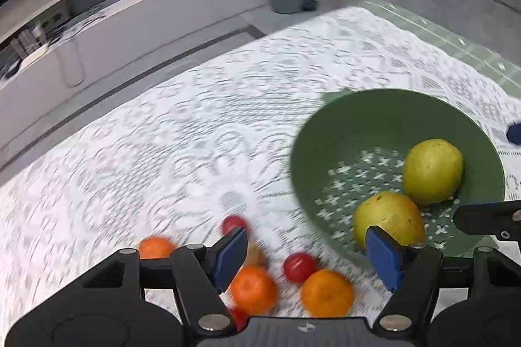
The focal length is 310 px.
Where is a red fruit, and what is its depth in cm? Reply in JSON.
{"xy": [298, 265], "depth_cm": 26.4}
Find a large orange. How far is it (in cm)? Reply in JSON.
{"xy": [154, 245], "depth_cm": 27.0}
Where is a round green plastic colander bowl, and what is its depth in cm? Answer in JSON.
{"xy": [349, 153], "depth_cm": 35.0}
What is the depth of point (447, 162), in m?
0.273
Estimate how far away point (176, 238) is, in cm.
31.6
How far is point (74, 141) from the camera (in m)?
0.445
